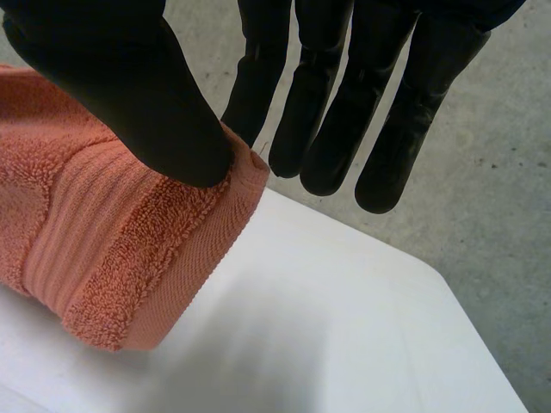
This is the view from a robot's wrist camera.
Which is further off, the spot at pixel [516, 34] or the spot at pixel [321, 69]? The spot at pixel [516, 34] is farther.
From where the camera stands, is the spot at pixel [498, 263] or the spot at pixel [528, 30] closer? The spot at pixel [528, 30], I think.
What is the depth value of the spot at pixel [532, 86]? It's 549 mm away.
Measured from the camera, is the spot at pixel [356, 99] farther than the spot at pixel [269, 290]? no
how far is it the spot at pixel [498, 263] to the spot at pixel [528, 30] About 398 mm.
